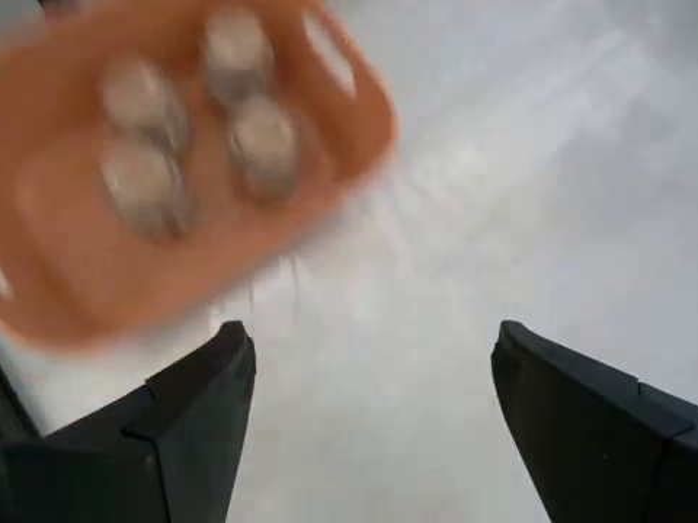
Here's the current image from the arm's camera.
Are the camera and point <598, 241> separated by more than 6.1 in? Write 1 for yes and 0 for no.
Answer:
1
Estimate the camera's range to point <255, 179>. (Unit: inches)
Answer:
Approximately 10.2 in.
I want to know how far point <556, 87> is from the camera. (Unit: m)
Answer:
Approximately 0.358 m.
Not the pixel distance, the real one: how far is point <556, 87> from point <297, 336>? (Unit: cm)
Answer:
Approximately 26.6 cm.
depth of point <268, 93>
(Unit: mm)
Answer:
Approximately 294 mm.
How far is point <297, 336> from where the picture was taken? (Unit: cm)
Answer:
Approximately 28.7 cm.
